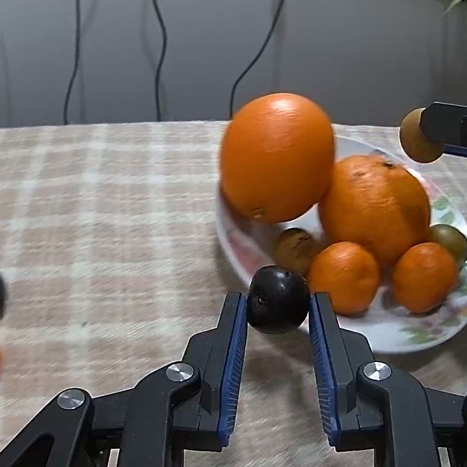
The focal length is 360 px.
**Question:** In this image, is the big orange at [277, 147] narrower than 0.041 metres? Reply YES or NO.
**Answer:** NO

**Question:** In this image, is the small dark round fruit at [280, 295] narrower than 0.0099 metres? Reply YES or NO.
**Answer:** NO

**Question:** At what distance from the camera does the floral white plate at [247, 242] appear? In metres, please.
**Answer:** Its depth is about 0.194 metres.

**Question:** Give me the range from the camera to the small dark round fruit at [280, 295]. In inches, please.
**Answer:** The depth is 4.7 inches.

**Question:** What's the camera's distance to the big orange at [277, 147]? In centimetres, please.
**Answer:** Around 17.5 centimetres.

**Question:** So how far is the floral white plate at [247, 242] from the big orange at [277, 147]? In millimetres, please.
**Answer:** I get 54 millimetres.

